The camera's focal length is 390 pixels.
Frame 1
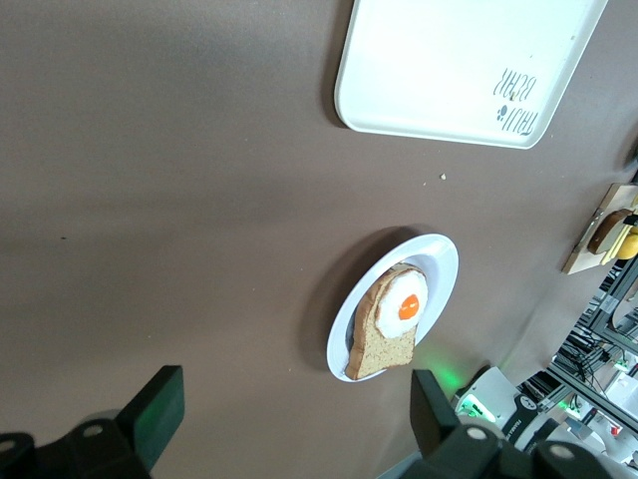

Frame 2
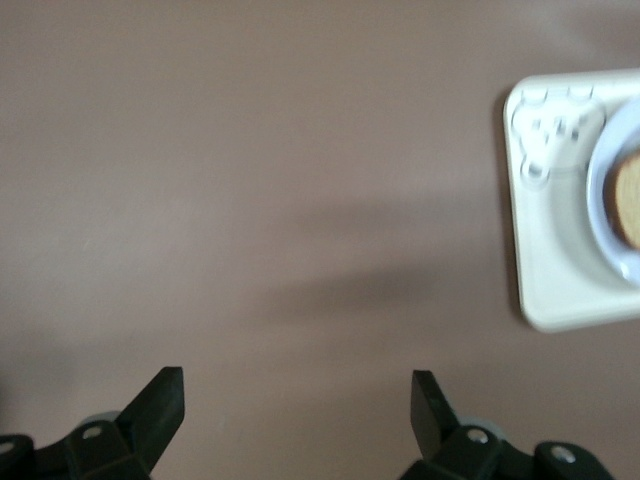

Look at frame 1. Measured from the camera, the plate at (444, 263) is 49.8 centimetres away.
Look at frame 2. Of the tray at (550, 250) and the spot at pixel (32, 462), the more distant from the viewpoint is the tray at (550, 250).
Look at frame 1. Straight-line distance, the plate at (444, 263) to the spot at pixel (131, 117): 39.4 centimetres.
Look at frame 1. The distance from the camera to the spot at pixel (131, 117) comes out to 23.4 centimetres.
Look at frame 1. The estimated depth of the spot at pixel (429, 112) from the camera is 38.9 centimetres.
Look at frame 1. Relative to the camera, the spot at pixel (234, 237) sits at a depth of 32.2 centimetres.
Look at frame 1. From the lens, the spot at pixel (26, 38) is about 19.0 centimetres away.
